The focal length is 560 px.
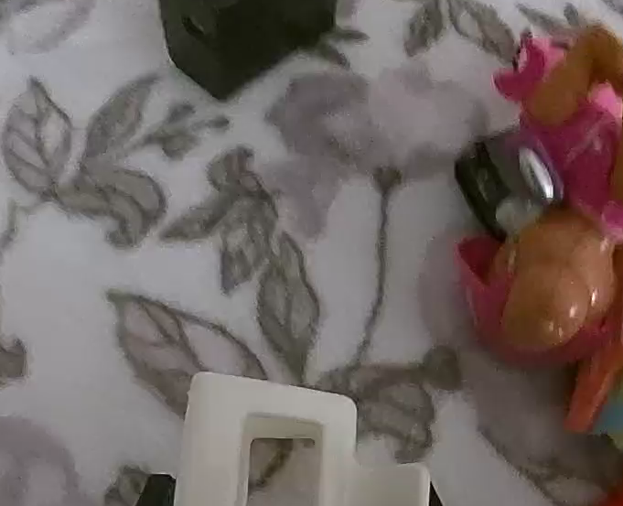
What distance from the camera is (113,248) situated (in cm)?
15.1

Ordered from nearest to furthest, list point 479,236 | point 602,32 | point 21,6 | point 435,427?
1. point 602,32
2. point 435,427
3. point 479,236
4. point 21,6

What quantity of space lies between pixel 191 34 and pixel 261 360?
97mm

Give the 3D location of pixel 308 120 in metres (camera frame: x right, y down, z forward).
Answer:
(-0.001, -0.041, 0.169)

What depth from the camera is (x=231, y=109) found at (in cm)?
17.1

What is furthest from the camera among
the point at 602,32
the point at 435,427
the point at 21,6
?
the point at 21,6

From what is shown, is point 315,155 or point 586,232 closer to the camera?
point 586,232

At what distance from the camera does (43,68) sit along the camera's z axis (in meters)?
0.179

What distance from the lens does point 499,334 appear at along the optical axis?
125 millimetres

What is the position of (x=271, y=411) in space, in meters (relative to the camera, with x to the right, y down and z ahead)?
(-0.007, 0.029, 0.101)

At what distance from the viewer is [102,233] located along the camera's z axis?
0.502 ft

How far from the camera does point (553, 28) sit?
0.192 metres

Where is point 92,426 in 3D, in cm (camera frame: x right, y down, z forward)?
(-5.6, 4.3, 13.1)

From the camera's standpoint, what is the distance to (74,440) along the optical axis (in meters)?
0.129

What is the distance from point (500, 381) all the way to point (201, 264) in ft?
0.280

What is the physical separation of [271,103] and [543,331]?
0.349ft

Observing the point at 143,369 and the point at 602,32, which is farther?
the point at 143,369

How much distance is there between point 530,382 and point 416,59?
11.0 cm

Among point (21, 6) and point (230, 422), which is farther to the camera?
point (21, 6)

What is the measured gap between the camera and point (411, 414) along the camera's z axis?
0.442ft

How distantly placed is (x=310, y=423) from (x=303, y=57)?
12.5 cm

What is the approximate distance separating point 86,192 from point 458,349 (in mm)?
115

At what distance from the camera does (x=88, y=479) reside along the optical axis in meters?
0.126
